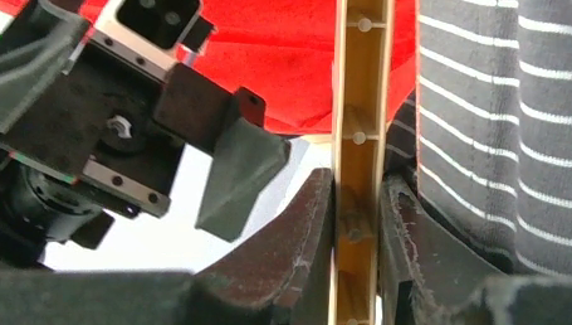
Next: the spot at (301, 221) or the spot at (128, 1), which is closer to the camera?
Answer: spot at (301, 221)
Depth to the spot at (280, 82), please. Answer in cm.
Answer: 45.5
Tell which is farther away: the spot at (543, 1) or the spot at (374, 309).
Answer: spot at (374, 309)
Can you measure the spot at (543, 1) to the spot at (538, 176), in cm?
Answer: 3.3
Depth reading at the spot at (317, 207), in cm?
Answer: 11.3
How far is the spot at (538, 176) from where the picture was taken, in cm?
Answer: 10.1
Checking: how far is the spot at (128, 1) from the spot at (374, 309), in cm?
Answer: 26.9
